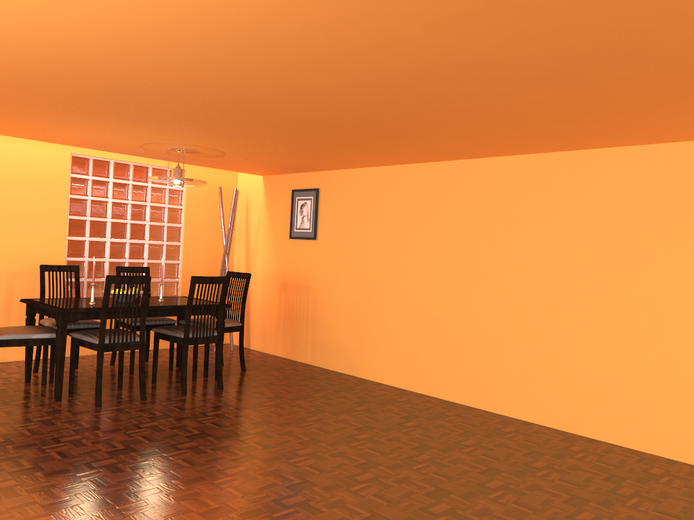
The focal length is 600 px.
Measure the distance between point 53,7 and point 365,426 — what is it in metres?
2.64

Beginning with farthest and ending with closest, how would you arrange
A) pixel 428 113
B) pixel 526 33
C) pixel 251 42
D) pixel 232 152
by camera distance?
pixel 232 152 > pixel 428 113 > pixel 251 42 > pixel 526 33

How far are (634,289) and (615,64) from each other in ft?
5.68

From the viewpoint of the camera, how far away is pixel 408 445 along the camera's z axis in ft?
10.6

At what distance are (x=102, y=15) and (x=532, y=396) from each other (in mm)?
3195

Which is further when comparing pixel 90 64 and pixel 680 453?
pixel 680 453

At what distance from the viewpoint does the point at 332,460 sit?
2938mm

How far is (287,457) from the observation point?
2.94 metres

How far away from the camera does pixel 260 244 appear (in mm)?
5898

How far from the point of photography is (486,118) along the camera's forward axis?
295cm

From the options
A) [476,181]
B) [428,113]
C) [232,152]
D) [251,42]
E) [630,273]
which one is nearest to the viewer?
[251,42]

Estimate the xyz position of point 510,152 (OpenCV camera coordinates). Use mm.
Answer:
(1051, -690, 3859)

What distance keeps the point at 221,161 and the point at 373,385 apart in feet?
7.27

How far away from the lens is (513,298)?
393cm

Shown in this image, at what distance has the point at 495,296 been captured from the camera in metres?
4.03

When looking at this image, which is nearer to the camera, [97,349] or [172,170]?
[97,349]

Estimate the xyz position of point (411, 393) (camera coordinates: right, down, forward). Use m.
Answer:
(0.47, 0.99, 4.43)

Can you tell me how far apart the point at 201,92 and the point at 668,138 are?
7.90 feet

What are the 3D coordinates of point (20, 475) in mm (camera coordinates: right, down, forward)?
(-1381, 914, 2544)

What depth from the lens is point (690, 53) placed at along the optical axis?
191 cm

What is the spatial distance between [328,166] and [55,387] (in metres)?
2.61

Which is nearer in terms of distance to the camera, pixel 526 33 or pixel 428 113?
pixel 526 33

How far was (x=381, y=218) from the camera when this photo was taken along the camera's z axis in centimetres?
477
